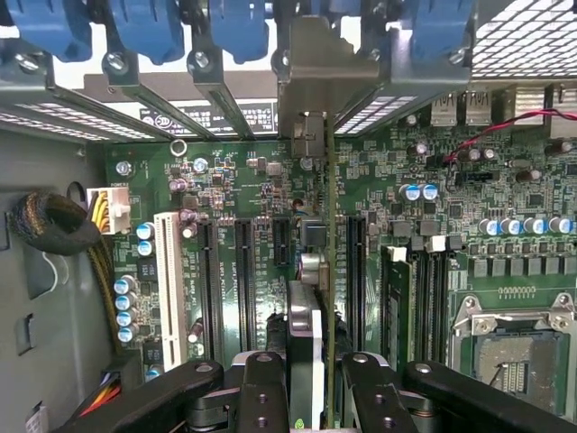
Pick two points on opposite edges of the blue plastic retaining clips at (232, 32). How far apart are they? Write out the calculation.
Actual span ≈ 1.2 cm
Edge pixels: (211, 32), (268, 32)
Span in the image = 268 - 211 = 57 px
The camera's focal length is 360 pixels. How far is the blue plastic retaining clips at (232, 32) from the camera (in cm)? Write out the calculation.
Distance from the camera = focal length × actual span / span in the image = 360 × 1.2 / 57 = 7.6 cm
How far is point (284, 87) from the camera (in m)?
0.092
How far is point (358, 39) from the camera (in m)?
0.084
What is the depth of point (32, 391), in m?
0.144
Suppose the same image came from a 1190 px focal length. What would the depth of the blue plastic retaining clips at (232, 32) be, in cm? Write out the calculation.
Distance from the camera = focal length × actual span / span in the image = 1190 × 1.2 / 57 = 25.1 cm
